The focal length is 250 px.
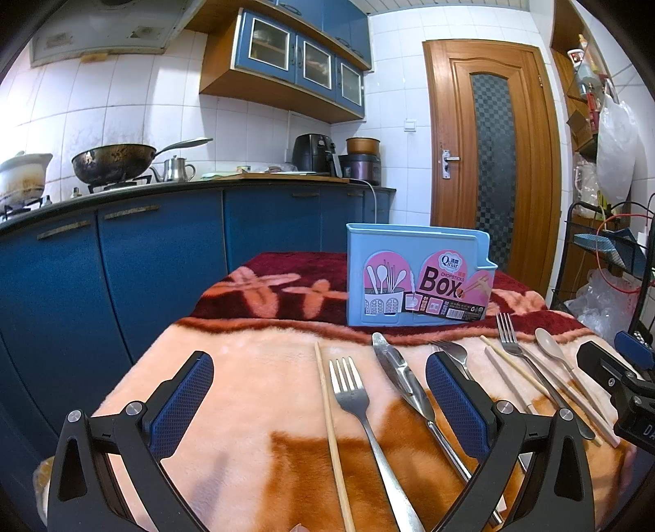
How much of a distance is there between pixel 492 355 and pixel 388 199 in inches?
61.50

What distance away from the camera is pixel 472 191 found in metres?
1.226

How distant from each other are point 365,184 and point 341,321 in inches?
46.45

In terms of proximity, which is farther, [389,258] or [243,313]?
[243,313]

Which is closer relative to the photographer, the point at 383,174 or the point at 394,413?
the point at 394,413

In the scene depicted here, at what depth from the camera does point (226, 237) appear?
732mm

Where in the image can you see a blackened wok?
[113, 162]

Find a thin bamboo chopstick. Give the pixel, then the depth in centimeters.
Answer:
(331,436), 13.9 centimeters

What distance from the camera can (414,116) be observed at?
4.386 feet

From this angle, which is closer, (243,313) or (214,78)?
(243,313)

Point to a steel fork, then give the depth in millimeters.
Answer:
(360,413), 158 millimeters

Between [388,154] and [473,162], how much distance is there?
596mm

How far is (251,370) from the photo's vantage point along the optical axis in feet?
0.661

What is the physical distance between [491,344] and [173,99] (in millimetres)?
1405

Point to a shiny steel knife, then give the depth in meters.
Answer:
(403, 385), 0.178 meters

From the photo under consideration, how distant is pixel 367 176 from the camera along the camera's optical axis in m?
1.460

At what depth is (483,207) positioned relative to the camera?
1.226 meters

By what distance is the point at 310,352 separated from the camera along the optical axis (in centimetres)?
22.5

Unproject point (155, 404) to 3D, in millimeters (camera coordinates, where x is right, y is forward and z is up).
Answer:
(-56, 64, -42)

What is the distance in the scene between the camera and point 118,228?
0.457 metres

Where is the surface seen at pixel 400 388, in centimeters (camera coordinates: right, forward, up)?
(6.0, 17.6, -8.3)
